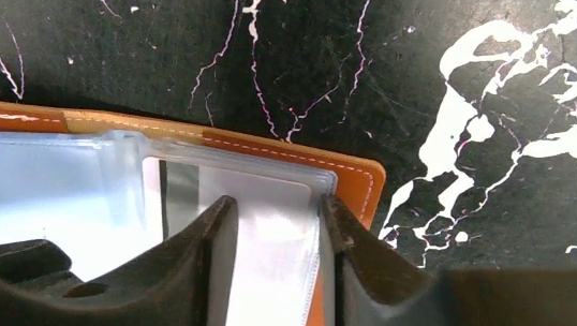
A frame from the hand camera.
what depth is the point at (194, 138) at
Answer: roughly 5.8 inches
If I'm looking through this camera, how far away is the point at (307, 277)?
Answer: roughly 6.7 inches
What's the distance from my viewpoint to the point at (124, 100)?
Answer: roughly 5.7 inches
